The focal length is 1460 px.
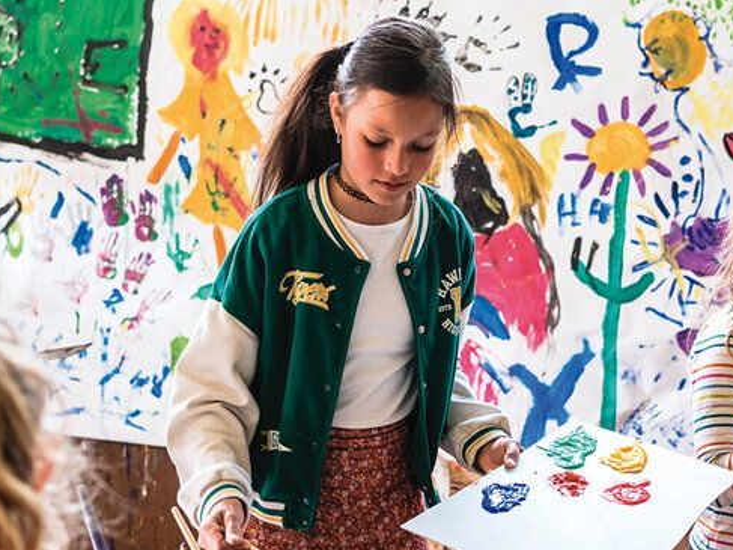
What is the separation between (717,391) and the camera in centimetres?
227

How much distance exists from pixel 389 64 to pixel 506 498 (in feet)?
2.08

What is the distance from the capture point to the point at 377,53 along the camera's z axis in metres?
2.03

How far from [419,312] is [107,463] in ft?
6.32

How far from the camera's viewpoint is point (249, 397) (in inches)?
80.3

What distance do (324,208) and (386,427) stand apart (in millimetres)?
328

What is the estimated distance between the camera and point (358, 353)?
2.08m

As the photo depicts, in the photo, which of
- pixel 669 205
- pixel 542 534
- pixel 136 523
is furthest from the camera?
pixel 136 523

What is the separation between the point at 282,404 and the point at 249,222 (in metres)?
0.27

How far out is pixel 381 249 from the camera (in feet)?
6.90

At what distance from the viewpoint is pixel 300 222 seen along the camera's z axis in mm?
2079

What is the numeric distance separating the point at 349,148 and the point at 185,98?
1.60m

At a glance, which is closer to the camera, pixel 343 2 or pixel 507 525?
pixel 507 525

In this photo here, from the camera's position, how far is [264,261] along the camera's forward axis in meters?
2.06

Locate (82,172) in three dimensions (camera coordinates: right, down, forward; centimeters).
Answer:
(-72, -26, 367)

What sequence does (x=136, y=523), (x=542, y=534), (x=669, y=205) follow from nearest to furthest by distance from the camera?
(x=542, y=534), (x=669, y=205), (x=136, y=523)

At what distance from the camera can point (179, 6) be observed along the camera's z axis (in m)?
3.56

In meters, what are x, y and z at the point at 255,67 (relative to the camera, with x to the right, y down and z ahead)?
(-0.27, -0.50, 3.51)

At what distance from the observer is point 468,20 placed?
11.0 ft

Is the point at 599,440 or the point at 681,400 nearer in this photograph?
the point at 599,440

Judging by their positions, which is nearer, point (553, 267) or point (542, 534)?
point (542, 534)

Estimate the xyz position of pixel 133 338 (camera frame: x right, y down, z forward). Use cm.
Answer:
(-59, 16, 367)

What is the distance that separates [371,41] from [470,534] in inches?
27.4
